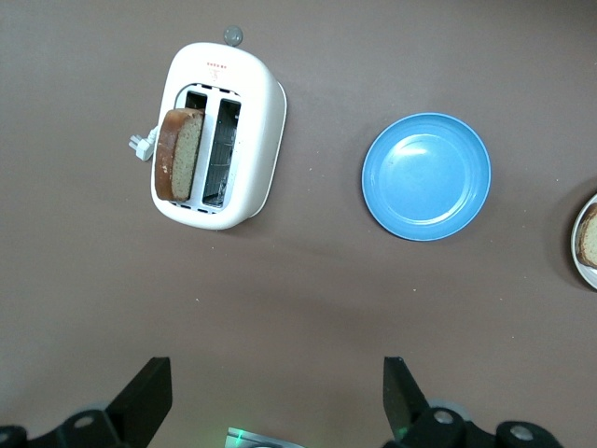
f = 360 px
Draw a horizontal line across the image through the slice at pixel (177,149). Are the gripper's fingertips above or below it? below
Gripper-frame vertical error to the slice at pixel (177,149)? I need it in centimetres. 12.5 cm up
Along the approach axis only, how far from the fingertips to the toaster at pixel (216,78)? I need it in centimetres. 27.2 cm
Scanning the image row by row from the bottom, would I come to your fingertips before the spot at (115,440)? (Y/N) N
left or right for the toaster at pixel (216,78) left
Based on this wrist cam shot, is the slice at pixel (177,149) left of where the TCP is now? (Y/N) Y
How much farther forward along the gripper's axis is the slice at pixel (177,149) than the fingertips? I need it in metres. 0.227 m
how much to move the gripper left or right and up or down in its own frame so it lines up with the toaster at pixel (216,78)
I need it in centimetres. 8.8 cm left / 21.2 cm up
